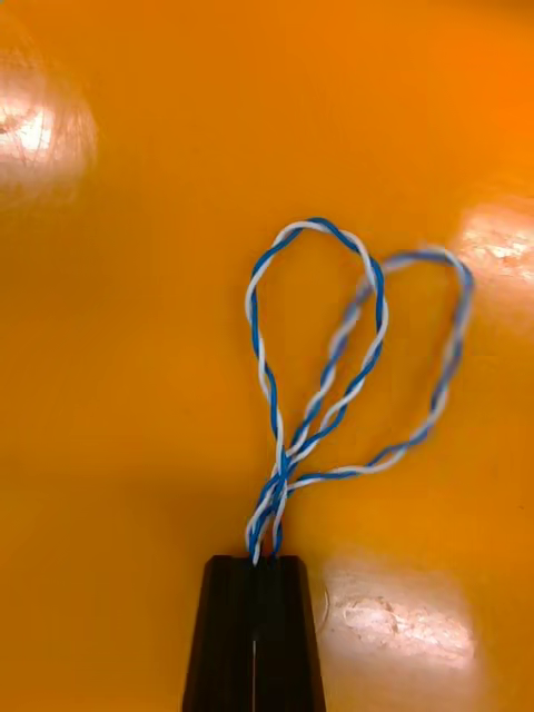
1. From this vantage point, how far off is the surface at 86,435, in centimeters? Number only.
9.6
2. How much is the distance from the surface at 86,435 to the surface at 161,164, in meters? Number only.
0.059
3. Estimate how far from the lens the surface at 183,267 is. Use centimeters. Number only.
8.6
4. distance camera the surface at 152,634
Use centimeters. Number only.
10.9
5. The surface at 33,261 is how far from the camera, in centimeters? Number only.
8.7
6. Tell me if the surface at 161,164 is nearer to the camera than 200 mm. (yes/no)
Yes
